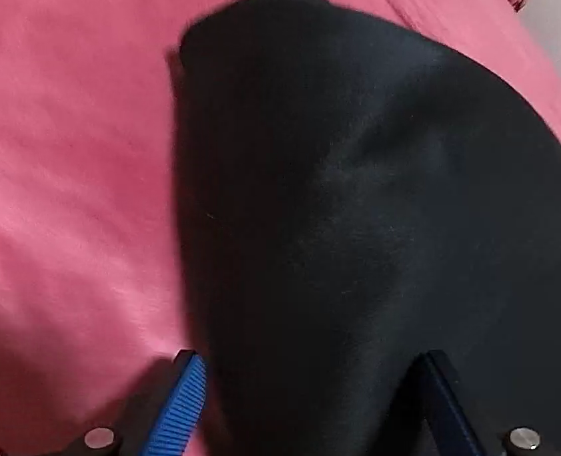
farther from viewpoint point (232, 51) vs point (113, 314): point (232, 51)
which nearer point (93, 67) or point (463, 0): point (93, 67)
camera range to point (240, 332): 12.8 cm
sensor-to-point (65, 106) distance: 14.3 cm
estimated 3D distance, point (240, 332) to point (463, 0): 81.0 cm
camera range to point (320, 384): 11.1 cm
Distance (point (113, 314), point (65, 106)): 8.5 cm
